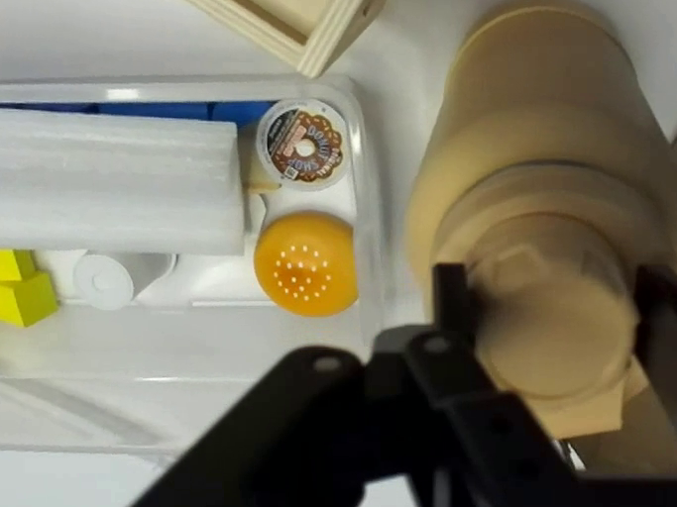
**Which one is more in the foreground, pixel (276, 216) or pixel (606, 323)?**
pixel (606, 323)

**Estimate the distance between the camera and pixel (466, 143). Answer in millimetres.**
201 mm

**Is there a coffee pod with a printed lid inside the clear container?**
Yes, there is.

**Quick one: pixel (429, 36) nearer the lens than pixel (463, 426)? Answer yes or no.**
no

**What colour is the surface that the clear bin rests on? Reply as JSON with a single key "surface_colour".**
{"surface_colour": "white"}

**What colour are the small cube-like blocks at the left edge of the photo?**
Bright yellow

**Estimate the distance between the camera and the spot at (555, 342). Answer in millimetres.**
154 mm

